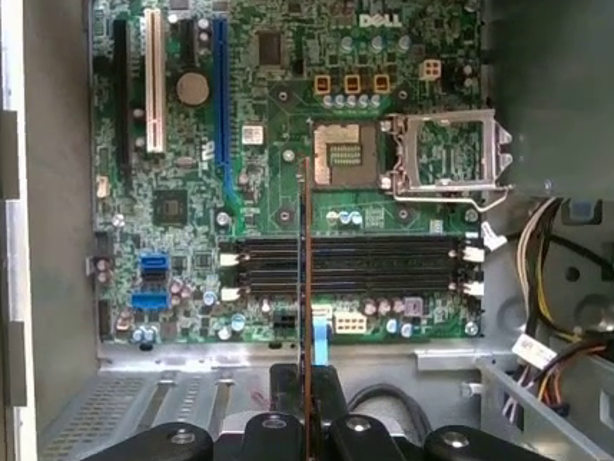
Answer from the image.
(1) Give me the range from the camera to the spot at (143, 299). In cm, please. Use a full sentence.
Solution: From where the picture was taken, the spot at (143, 299) is about 35.2 cm away.
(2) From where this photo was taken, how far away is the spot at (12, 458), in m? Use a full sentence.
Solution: The spot at (12, 458) sits 0.204 m from the camera.
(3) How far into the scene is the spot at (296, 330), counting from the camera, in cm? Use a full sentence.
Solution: The estimated depth of the spot at (296, 330) from the camera is 36.3 cm.
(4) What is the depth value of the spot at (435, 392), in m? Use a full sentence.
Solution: The spot at (435, 392) has a depth from the camera of 0.388 m.
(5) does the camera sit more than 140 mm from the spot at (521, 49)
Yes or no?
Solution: Yes.
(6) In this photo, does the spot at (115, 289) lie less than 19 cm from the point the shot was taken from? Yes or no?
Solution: No.
